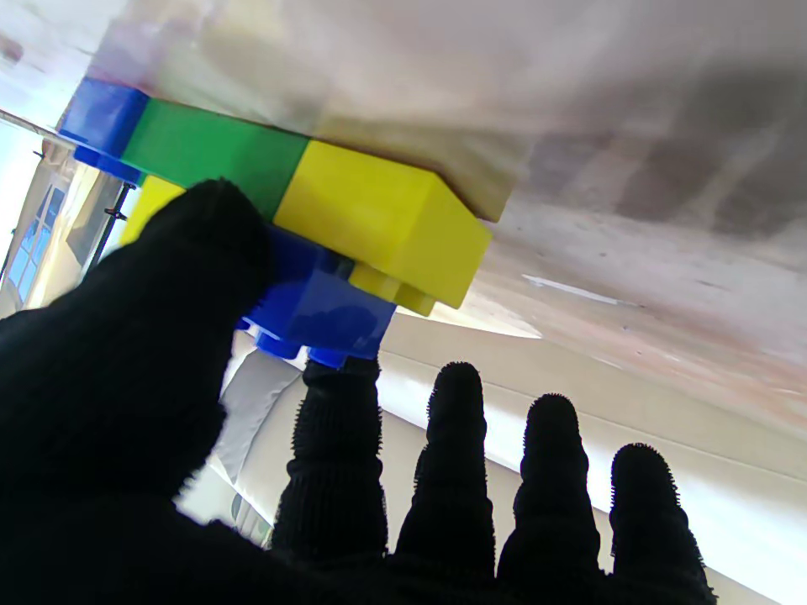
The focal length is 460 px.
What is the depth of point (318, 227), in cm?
8.4
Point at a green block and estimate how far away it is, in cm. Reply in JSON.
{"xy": [192, 145], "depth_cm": 10.8}
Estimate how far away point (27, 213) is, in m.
2.220
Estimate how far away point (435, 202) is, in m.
0.079
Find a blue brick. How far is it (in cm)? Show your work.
Position in the image: (314, 313)
Edges: (300, 346), (337, 254)
Apparent size = sqrt((337 - 300)^2 + (346 - 254)^2) = 99 px
Real size ≈ 1.9 cm
Distance = focal length * real size / apparent size = 460 * 1.9 / 99 = 8.8 cm
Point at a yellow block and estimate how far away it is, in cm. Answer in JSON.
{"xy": [374, 207], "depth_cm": 7.9}
